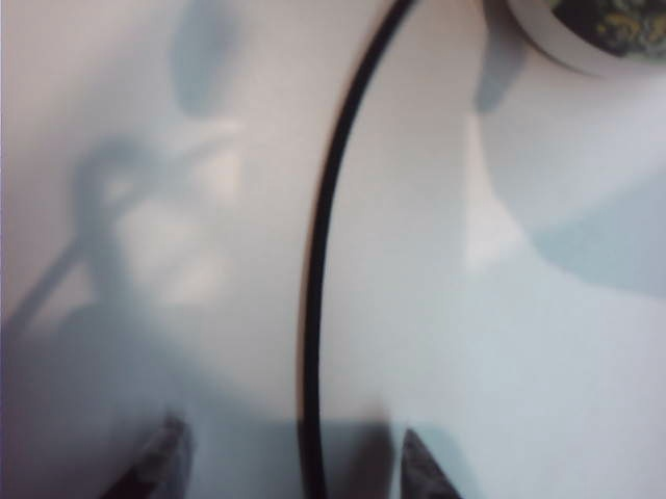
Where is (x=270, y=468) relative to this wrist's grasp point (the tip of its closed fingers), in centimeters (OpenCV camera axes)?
(-0.6, 1.2, 1.0)

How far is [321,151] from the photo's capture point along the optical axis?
0.372 feet

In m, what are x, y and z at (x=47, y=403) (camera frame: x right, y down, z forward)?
(-0.063, 0.034, 0.103)

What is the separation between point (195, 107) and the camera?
4.39 inches

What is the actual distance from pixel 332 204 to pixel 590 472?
3.49 inches

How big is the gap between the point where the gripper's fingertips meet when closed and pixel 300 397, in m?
0.012

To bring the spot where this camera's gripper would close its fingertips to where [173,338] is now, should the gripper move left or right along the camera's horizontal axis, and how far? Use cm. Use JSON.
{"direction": "left", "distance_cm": 2.8}

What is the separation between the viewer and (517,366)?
0.372 feet

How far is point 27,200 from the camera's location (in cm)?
10.6

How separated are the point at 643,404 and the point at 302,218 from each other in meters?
0.094

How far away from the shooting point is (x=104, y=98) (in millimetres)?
110

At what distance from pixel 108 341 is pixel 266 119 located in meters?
0.062

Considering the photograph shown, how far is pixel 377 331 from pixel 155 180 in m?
0.062

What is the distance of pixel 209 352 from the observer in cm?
10.7

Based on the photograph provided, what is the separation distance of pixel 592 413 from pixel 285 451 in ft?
0.241

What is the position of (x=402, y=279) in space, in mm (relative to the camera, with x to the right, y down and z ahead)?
(15, 7, 113)

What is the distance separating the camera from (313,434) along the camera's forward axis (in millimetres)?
108

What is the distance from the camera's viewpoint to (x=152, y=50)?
0.112 meters

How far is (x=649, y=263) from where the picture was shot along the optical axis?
0.390ft

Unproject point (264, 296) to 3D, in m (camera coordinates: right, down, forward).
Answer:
(-0.017, 0.011, 0.109)

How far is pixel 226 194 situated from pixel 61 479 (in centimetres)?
7.1
